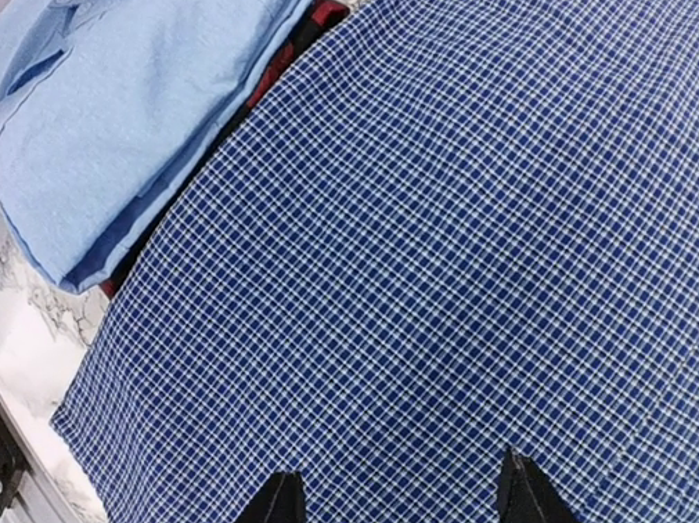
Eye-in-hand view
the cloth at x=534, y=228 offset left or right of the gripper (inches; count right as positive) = 2.6
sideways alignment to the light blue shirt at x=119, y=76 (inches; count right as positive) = -5.5
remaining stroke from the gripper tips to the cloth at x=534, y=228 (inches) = 4.9
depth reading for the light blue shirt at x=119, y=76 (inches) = 8.3
